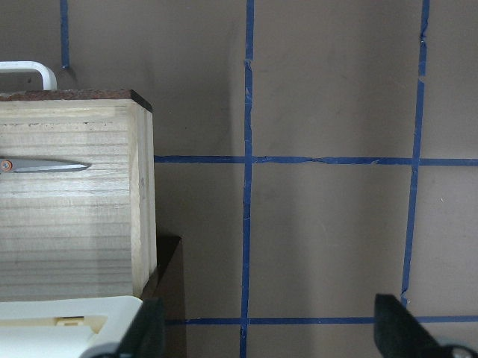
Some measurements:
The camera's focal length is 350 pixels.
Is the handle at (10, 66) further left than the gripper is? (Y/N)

Y.

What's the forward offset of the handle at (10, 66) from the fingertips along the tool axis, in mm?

182mm.

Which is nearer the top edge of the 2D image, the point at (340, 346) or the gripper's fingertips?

The gripper's fingertips.

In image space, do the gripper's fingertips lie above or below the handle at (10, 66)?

Below.

